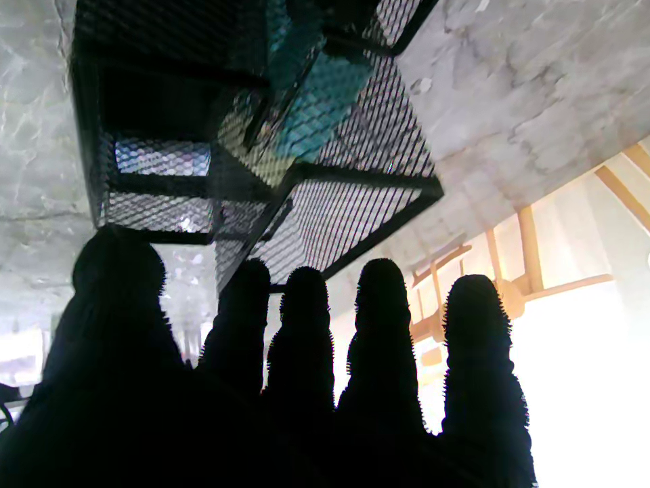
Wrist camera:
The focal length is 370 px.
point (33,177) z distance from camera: 21 centimetres
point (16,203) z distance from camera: 23 centimetres
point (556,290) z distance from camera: 41 centimetres
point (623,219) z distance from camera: 36 centimetres
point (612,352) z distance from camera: 35 centimetres
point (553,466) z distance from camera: 37 centimetres
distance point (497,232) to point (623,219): 14 centimetres
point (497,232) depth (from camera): 49 centimetres
